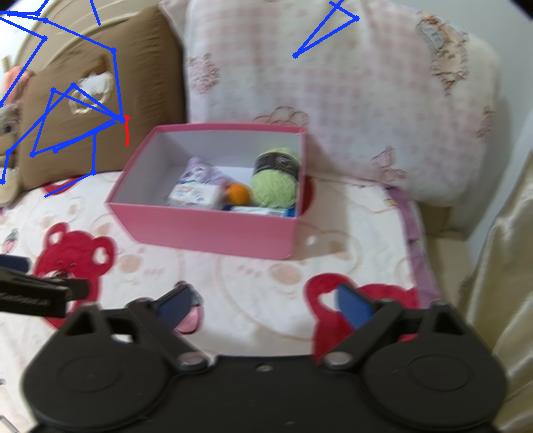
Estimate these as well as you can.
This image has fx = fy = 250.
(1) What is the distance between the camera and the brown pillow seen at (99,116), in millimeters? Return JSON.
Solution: {"result_mm": 394}
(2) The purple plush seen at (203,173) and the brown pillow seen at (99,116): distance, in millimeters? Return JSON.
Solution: {"result_mm": 273}
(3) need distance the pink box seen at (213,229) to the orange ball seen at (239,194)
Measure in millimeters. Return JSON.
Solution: {"result_mm": 107}
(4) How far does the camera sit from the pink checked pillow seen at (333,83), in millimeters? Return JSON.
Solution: {"result_mm": 338}
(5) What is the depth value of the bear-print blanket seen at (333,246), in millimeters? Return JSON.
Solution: {"result_mm": 380}
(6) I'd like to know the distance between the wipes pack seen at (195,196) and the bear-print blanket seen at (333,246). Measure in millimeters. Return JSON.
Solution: {"result_mm": 233}
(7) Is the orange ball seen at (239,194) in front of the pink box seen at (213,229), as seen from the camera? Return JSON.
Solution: {"result": false}
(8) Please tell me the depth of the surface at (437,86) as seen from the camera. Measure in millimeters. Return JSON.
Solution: {"result_mm": 285}
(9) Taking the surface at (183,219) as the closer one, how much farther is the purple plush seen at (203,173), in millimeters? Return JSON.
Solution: {"result_mm": 118}
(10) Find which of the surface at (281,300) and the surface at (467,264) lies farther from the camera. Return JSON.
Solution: {"result": "surface at (467,264)"}
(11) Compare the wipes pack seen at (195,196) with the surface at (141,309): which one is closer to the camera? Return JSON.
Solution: {"result": "surface at (141,309)"}
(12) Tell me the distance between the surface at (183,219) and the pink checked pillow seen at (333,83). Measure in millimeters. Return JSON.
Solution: {"result_mm": 313}
